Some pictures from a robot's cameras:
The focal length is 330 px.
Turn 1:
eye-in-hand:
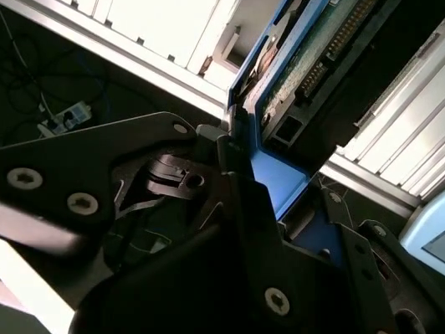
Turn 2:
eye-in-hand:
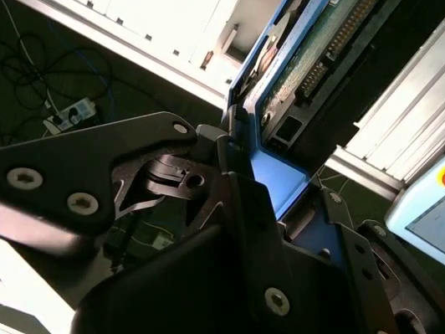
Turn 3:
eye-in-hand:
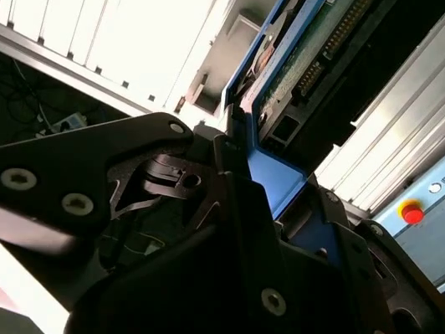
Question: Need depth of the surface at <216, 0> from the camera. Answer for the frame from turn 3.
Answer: 40.3 centimetres

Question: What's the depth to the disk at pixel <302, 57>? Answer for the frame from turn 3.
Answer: 13.1 centimetres

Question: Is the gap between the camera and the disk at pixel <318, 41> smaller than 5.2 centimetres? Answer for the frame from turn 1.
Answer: no

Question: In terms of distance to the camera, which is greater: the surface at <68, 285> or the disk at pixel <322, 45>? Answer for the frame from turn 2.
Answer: the disk at pixel <322, 45>

